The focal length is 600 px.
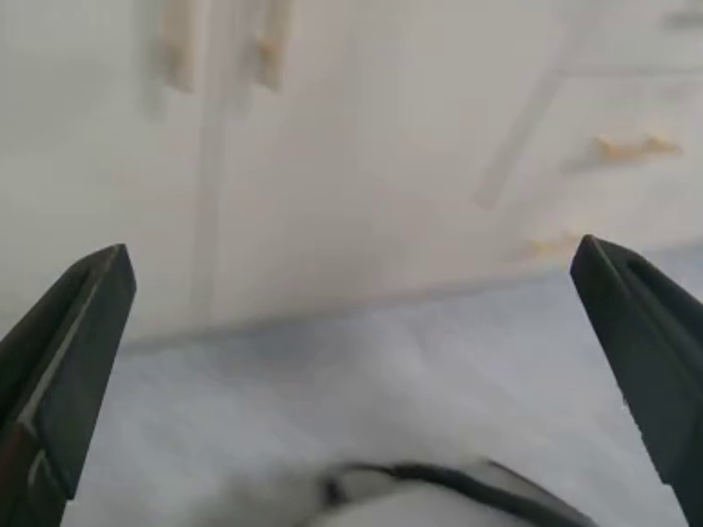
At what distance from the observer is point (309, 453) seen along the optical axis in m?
0.909

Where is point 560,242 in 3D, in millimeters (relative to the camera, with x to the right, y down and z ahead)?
(297, -30, 876)

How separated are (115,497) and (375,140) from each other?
58.8 cm

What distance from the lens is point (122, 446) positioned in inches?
31.85

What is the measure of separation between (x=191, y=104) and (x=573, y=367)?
0.921 m

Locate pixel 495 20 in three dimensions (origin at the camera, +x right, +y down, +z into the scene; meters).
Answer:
(0.130, -0.222, 0.562)

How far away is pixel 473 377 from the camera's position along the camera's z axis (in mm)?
1074

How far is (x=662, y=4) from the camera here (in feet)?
2.033

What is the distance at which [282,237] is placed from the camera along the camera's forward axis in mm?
670

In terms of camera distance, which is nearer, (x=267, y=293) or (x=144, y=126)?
(x=144, y=126)

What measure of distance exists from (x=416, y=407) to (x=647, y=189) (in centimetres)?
48.1

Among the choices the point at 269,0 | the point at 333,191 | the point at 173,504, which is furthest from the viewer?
the point at 173,504

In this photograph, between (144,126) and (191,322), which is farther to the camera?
(191,322)

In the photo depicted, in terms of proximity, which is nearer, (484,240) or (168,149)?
(168,149)

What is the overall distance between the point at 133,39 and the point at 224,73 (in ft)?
0.255

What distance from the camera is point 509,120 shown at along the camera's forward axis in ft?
2.179

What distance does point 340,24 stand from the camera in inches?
20.04

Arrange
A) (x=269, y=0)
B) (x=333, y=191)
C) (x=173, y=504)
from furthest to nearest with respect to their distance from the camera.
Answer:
(x=173, y=504)
(x=333, y=191)
(x=269, y=0)

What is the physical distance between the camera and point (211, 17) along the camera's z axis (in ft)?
1.521

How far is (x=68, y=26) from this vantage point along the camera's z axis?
0.430 m

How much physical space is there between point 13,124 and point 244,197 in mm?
220

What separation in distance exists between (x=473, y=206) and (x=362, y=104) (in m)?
0.234

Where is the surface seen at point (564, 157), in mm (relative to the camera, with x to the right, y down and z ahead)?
(254, -128, 741)
